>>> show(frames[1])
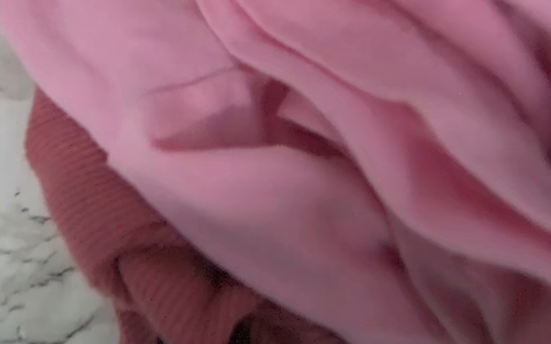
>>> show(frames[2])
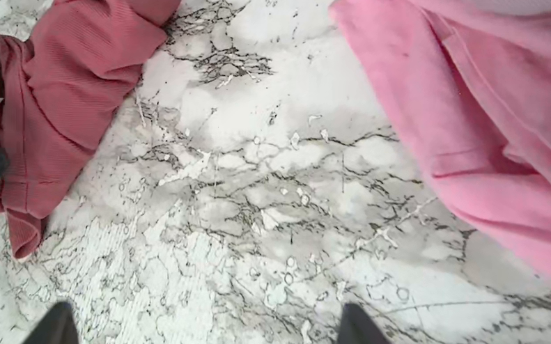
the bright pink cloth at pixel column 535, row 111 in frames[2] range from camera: 19.7 centimetres.
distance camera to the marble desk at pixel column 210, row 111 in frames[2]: 32.1 centimetres.
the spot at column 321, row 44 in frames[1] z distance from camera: 8.1 centimetres.
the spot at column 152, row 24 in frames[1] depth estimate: 8.7 centimetres.
